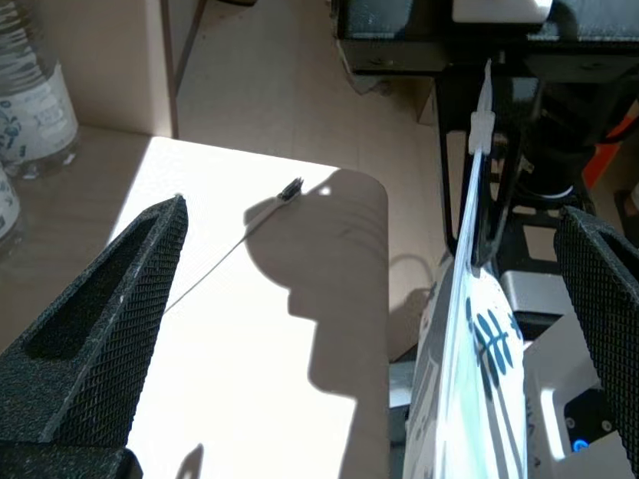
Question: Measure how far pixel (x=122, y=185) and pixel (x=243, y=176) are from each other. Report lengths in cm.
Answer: ~9.4 centimetres

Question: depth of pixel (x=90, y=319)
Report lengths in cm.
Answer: Pixel (x=90, y=319) sits about 8.9 centimetres away.

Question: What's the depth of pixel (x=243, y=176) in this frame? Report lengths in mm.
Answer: Estimated at 412 millimetres.

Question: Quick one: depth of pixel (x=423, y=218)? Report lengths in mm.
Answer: Its depth is about 1483 millimetres.

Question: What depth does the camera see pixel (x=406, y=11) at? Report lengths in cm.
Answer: 17.0 centimetres or so.

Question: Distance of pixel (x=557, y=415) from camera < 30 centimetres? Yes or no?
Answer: No

